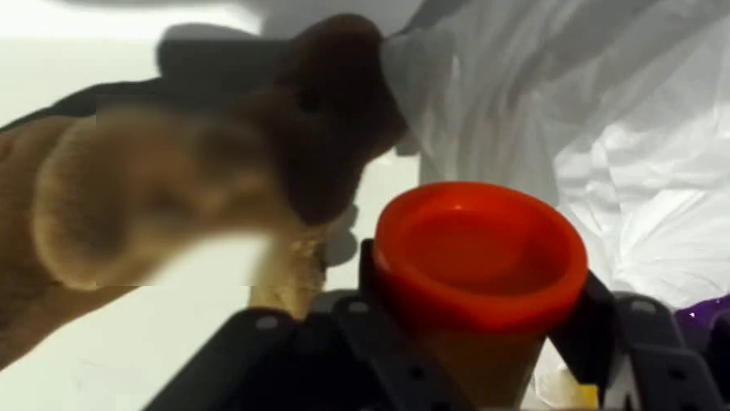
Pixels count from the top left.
Q: For this image, determine the depth of pixel <121, 196>.
Options: 9.2 centimetres | 14.9 centimetres
A: 14.9 centimetres
Q: For this image, determine the depth of pixel <443, 208>.
Options: 30.5 centimetres | 15.5 centimetres
A: 15.5 centimetres
Q: For this image, determine the depth of pixel <612, 341>.
Options: 17.1 centimetres | 5.8 centimetres | 8.3 centimetres | 11.9 centimetres
A: 11.9 centimetres
Q: For this image, determine the depth of pixel <661, 127>.
Options: 34.5 centimetres | 23.1 centimetres | 51.5 centimetres | 76.9 centimetres
A: 23.1 centimetres
Q: For this image, determine the depth of pixel <448, 235>.
Options: 15.1 centimetres | 30.4 centimetres | 7.5 centimetres
A: 15.1 centimetres
